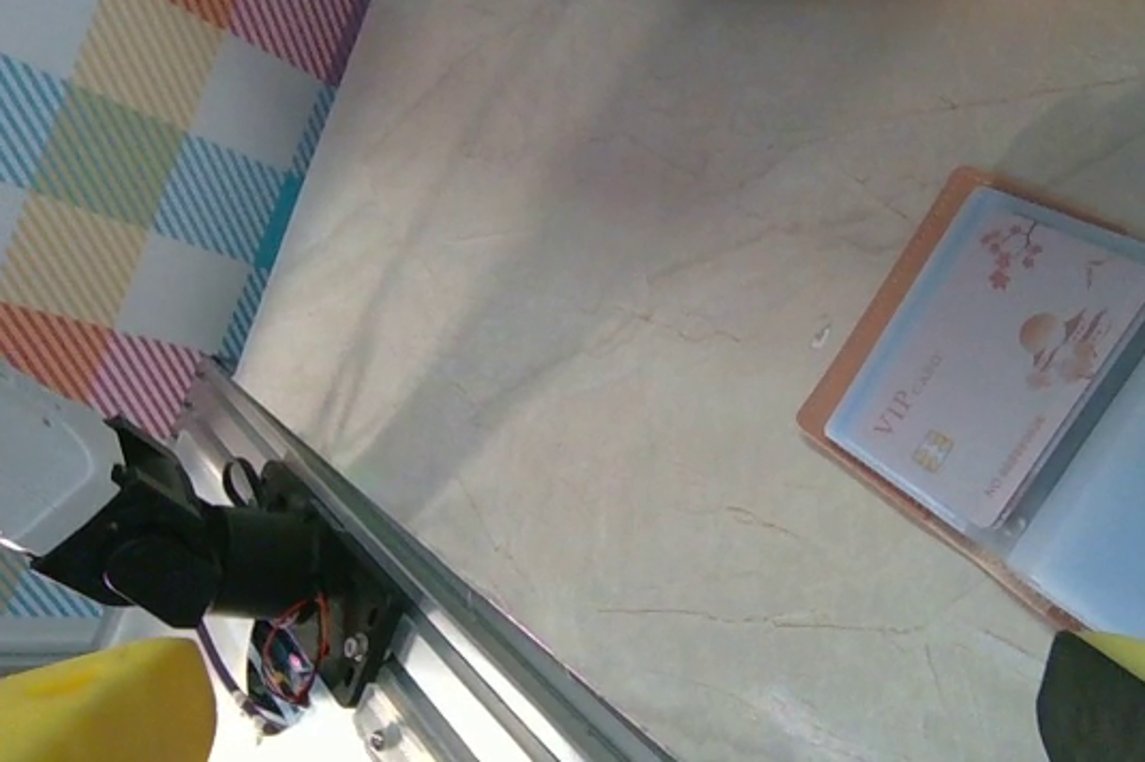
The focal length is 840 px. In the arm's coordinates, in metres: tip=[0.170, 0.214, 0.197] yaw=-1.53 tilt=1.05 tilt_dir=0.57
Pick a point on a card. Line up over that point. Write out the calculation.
Card: pixel (1011, 326)
Where the gripper would land: (1090, 688)
Offset right in the picture ≈ 0.001 m
Offset up in the picture ≈ 0.101 m
Picture right, in the arm's axes = (cos(yaw), sin(yaw)) = (cos(-1.53), sin(-1.53)) = (0.041, -0.999)
Picture up, in the arm's axes = (-sin(yaw), cos(yaw)) = (0.999, 0.041)
Move = offset right × picture right + offset up × picture up = 0.001 × (0.041, -0.999) + 0.101 × (0.999, 0.041) = (0.101, 0.003) m
Target = tip + move = (0.170, 0.214) + (0.101, 0.003) = (0.271, 0.217) m
Distance to move = √(0.101² + 0.003²) = 0.101 m
Lined up to begin with (within 0.02 m)? 0.101 ≥ 0.02, so no
